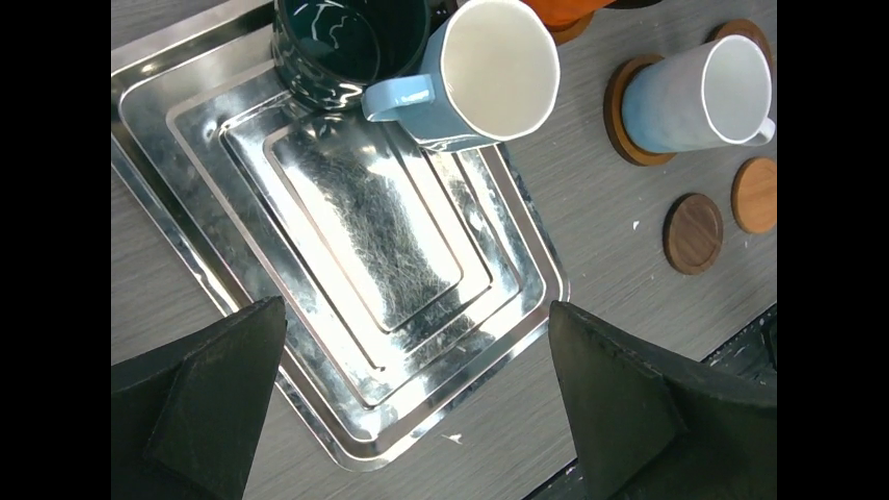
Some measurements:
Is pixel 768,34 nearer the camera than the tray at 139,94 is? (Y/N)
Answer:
N
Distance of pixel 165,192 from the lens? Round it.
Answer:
Around 29 centimetres.
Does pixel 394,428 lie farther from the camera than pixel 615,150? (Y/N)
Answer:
N
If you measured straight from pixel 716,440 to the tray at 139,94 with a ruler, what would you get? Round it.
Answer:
The distance is about 34 centimetres.
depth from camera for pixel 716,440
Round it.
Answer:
Its depth is about 7 centimetres.
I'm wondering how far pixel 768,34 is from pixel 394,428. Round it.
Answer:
Close to 61 centimetres.
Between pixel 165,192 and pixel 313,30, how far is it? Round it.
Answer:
About 15 centimetres apart.
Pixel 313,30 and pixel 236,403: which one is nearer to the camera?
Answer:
Pixel 236,403 is closer.
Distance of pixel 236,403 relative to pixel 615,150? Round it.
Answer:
I'd say 44 centimetres.
